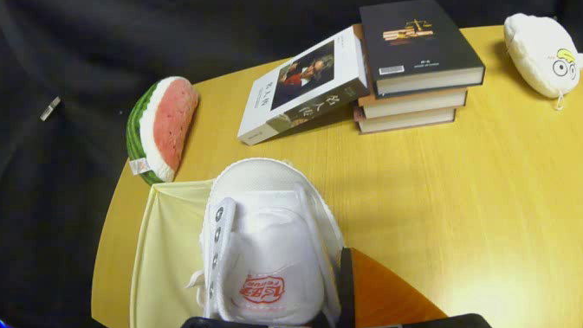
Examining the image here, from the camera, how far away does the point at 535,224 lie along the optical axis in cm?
27.4

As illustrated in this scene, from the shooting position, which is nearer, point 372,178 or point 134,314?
point 134,314

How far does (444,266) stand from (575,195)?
0.796ft

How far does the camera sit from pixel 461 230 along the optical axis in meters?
0.32

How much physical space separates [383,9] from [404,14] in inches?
2.11

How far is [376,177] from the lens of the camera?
418 millimetres

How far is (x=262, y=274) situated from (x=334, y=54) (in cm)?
42.9

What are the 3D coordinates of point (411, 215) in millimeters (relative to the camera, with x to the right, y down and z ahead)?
(163, 85, 365)

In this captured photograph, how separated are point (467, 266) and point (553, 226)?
0.481ft

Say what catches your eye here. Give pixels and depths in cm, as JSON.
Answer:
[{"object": "white-covered book", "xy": [305, 96], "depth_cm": 43.7}]

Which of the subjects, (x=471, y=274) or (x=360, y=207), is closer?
(x=471, y=274)

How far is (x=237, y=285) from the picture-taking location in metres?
0.12

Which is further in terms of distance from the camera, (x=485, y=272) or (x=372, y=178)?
(x=372, y=178)

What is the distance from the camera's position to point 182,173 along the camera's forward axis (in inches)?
23.31

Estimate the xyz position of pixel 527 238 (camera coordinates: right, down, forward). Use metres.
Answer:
(0.307, 0.127, 0.270)

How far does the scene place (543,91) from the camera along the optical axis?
0.34 metres

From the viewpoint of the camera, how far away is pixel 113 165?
3.166ft

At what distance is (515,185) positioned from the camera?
318mm
